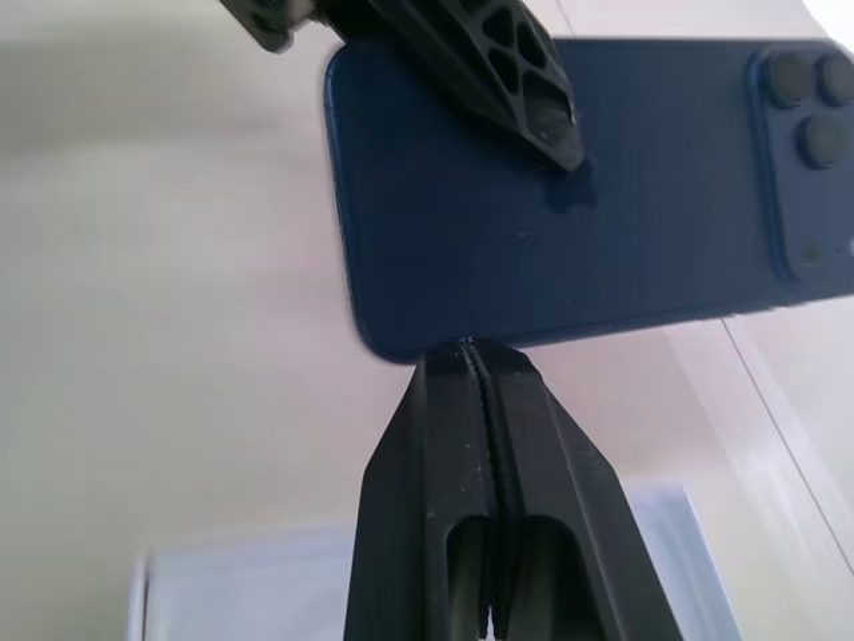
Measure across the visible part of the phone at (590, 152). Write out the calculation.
Physical size ≈ 7.1 cm
Edge pixels: (588, 40), (594, 334)
Size in the image = sqrt((594 - 588)^2 + (334 - 40)^2) = 294 px
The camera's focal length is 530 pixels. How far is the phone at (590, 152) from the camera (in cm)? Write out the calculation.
Distance from the camera = focal length * physical size / size in the image = 530 * 7.1 / 294 = 12.8 cm
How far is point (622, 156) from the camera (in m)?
0.126
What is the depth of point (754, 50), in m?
0.137
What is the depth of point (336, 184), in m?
0.113
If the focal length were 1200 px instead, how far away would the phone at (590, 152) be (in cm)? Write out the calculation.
Distance from the camera = focal length * physical size / size in the image = 1200 * 7.1 / 294 = 29.0 cm
